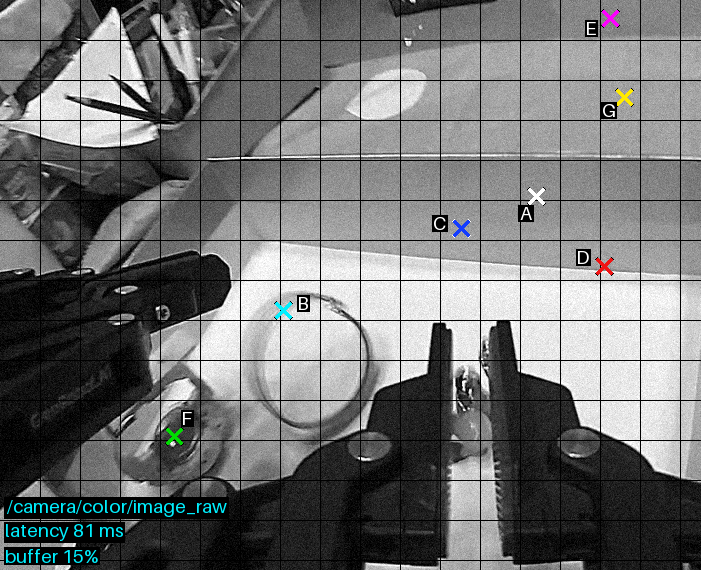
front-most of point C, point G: point C
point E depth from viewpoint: 118.8 cm
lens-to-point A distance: 21.9 cm
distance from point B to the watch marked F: 9.9 cm
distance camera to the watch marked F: 24.9 cm
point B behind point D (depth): 7.8 cm
